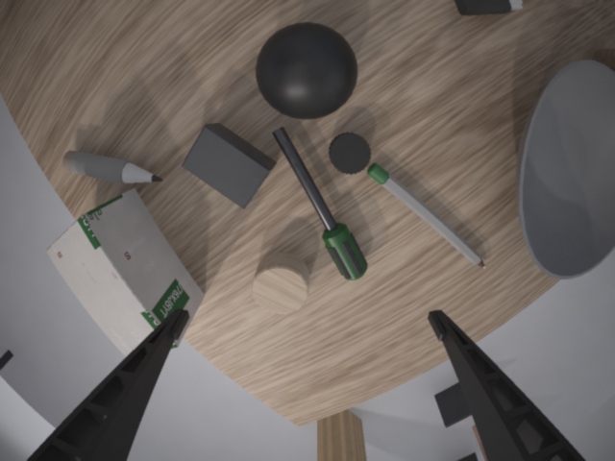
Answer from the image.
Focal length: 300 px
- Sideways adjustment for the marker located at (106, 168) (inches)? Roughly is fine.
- 6 in to the left
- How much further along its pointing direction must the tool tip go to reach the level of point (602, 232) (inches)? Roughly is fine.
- 3 in
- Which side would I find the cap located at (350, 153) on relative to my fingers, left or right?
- right
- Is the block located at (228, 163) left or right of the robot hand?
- left
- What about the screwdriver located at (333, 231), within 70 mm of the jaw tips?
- nope
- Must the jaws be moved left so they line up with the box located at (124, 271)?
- yep
